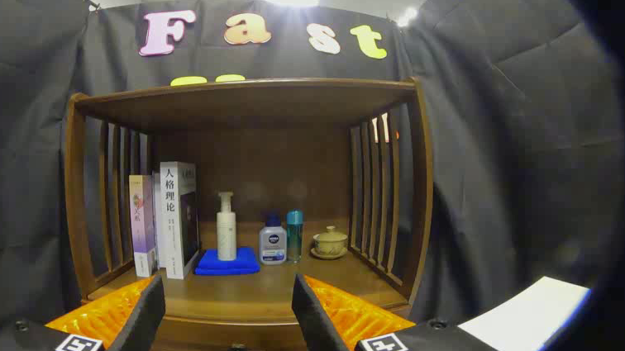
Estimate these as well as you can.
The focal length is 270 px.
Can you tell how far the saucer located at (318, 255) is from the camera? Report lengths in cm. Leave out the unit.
62
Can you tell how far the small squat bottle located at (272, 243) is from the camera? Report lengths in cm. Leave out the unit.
58
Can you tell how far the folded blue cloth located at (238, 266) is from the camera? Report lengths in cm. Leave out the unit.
51
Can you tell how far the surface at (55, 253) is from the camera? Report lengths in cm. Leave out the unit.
57
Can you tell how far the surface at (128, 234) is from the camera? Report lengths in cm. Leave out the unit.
45
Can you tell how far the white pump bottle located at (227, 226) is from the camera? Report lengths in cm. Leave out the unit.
56
